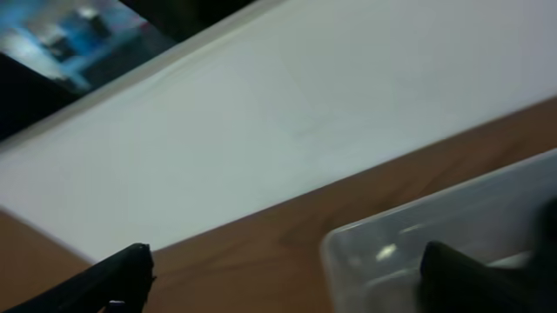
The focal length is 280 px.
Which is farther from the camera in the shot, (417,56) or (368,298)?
(417,56)

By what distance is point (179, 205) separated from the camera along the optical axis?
0.629 m

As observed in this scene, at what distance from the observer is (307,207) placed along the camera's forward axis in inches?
23.75

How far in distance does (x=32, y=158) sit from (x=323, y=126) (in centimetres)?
55.5

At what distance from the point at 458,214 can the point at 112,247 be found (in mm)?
737

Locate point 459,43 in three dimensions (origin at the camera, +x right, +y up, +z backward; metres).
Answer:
(0.301, 0.192, -0.469)

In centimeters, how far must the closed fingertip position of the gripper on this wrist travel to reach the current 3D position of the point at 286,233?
49.5

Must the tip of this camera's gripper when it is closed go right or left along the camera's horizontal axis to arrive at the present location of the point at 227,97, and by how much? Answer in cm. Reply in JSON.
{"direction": "left", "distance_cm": 9.0}

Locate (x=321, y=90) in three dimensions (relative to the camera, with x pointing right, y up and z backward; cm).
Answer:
(7.2, 11.7, -49.5)

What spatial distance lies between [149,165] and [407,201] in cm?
49.9

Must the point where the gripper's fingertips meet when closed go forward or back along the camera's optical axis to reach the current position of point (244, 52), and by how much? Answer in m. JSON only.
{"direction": "forward", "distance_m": 0.352}

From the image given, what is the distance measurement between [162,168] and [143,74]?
0.188m

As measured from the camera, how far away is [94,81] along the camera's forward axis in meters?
0.484

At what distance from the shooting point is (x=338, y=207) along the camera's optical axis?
0.569m

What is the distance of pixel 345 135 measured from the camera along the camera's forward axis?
1.816 ft

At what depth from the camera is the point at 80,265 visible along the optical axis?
2.268 feet

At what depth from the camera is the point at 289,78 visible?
47.8 centimetres

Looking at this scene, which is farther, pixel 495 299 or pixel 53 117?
pixel 53 117

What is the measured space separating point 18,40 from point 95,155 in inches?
8.31

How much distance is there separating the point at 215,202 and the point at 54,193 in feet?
1.083

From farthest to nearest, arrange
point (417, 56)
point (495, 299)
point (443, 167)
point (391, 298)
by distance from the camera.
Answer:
point (443, 167) → point (417, 56) → point (391, 298) → point (495, 299)

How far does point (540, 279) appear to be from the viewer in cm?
34.1

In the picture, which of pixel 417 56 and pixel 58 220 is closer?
pixel 417 56

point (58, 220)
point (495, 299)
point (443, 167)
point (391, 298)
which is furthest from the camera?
point (58, 220)

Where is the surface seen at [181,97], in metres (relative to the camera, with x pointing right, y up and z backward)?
(-0.169, 0.102, -0.482)

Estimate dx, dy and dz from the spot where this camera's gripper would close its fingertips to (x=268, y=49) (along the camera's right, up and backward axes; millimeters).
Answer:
(-18, 206, -352)

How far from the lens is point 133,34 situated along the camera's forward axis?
17.76 inches
